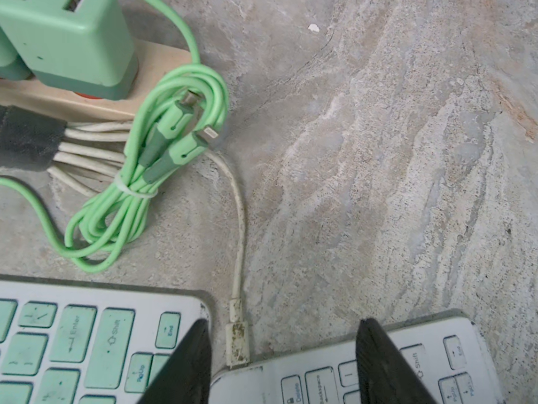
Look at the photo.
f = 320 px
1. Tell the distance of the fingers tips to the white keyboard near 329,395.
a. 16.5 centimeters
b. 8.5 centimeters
b. 8.5 centimeters
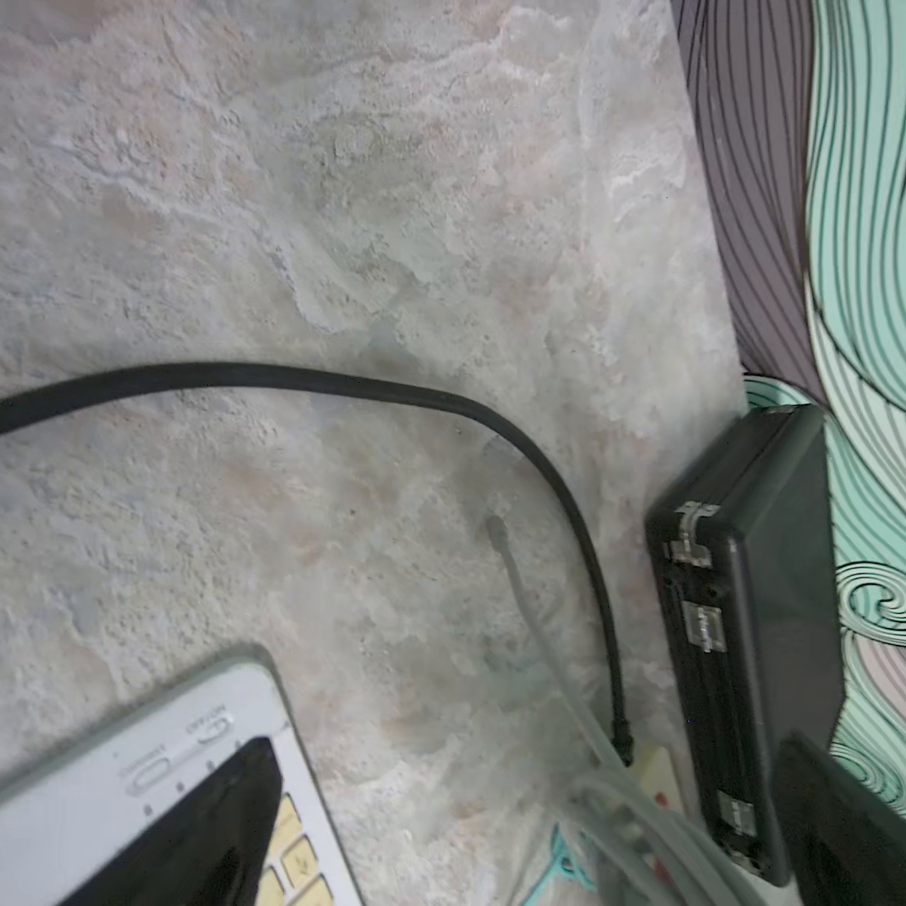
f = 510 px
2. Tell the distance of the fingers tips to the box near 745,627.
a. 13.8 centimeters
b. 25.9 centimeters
b. 25.9 centimeters
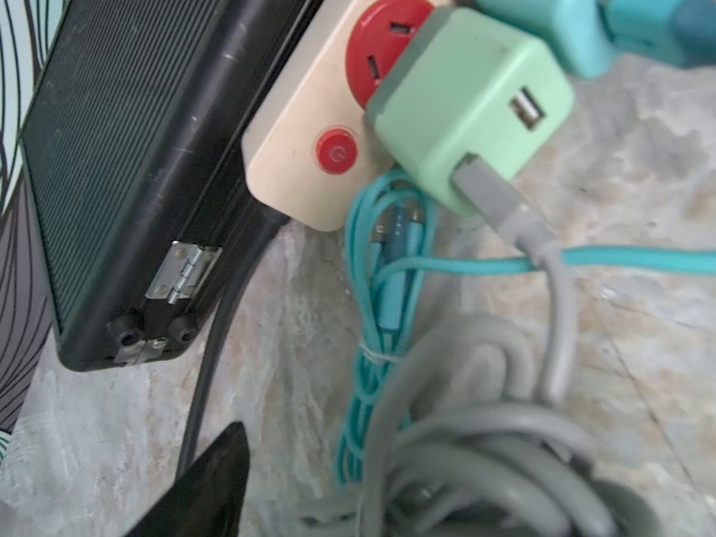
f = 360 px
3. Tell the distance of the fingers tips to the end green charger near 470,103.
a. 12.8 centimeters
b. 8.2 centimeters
b. 8.2 centimeters
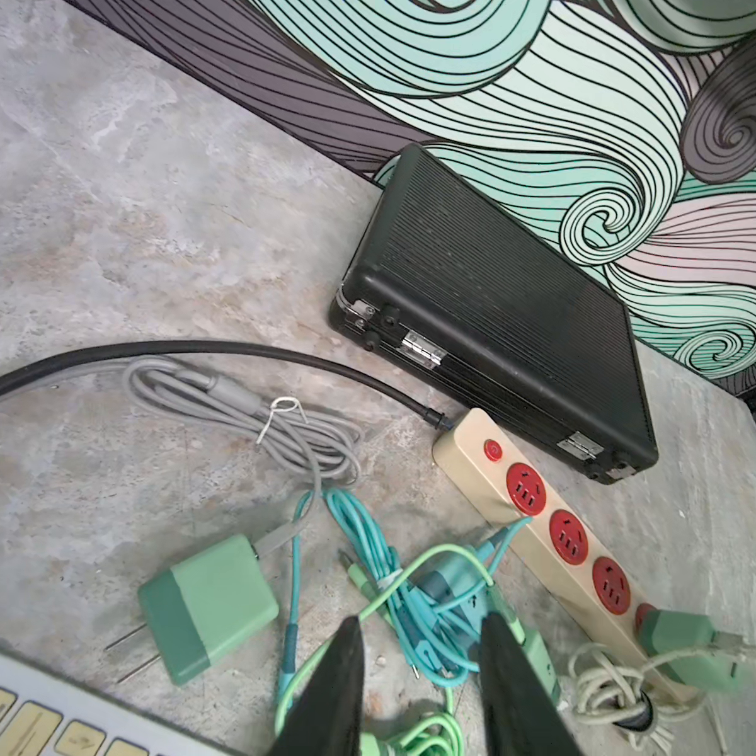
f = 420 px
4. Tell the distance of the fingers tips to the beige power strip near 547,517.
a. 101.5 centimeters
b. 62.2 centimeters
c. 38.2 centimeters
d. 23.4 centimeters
d. 23.4 centimeters
